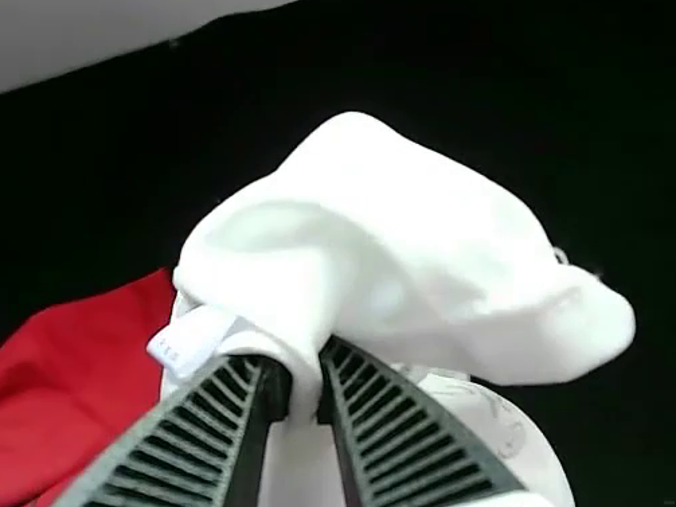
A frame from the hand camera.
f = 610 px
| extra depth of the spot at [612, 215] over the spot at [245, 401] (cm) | 30.1 |
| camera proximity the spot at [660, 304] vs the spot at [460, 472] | spot at [460, 472] |
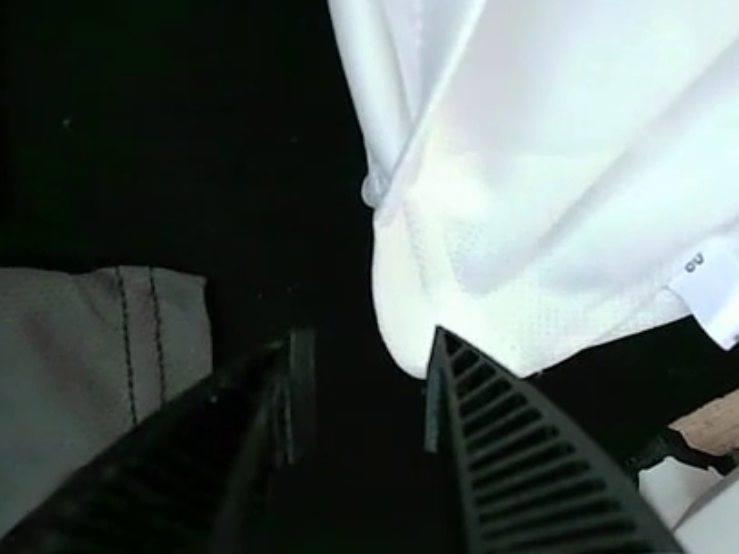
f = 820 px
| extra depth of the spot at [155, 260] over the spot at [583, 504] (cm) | 10.4 |
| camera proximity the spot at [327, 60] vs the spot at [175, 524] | spot at [175, 524] |
